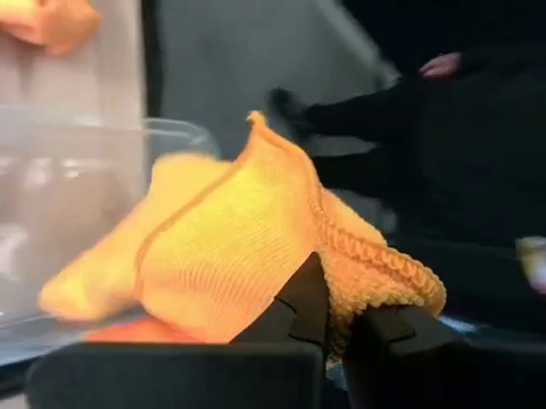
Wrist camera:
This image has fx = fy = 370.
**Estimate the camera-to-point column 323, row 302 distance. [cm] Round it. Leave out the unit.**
7

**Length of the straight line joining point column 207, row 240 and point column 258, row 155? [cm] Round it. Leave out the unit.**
4

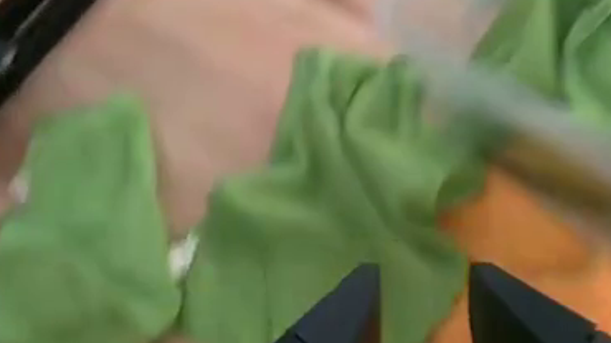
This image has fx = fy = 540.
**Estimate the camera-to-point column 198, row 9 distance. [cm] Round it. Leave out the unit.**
51

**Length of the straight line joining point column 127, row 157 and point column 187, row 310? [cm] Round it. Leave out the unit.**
14

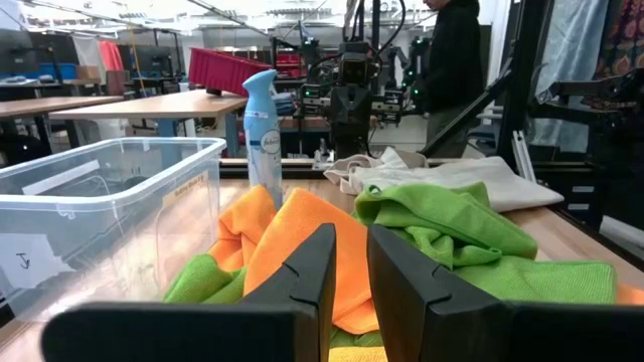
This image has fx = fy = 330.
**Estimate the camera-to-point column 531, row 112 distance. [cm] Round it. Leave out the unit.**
92

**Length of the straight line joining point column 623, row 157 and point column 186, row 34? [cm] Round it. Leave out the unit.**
508

